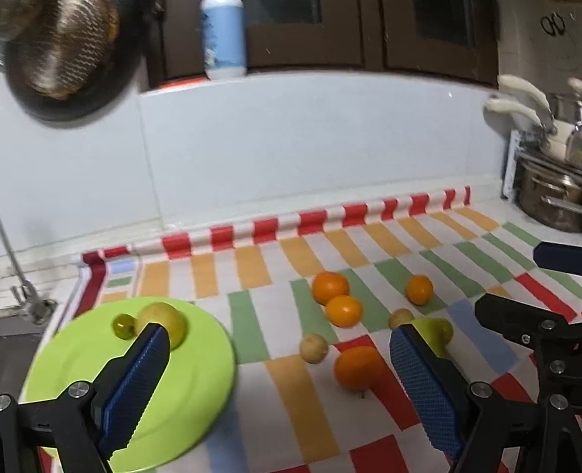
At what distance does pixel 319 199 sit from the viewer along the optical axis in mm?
489

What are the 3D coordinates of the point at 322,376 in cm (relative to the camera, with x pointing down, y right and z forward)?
(12.3, 2.8, 25.2)

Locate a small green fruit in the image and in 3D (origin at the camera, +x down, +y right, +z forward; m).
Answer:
[124,327], at (0.094, -0.173, 0.277)

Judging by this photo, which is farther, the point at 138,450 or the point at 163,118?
the point at 163,118

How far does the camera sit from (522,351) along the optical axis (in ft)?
0.778

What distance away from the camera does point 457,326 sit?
0.943ft

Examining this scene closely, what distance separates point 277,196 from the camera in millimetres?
472

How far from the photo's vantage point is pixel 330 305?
0.995 feet

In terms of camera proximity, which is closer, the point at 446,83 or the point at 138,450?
the point at 138,450

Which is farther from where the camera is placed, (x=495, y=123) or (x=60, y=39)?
(x=495, y=123)

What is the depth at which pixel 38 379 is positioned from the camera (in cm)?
20.3

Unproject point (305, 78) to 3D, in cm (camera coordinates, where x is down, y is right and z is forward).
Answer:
(-22.7, 2.2, 40.2)

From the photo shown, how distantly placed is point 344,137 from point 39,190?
0.486 m

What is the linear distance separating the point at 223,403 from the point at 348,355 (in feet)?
0.350

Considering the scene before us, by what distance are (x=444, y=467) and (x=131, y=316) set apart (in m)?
0.327

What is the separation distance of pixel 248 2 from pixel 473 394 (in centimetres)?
54.7

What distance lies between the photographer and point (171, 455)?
165mm

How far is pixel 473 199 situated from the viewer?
0.568m
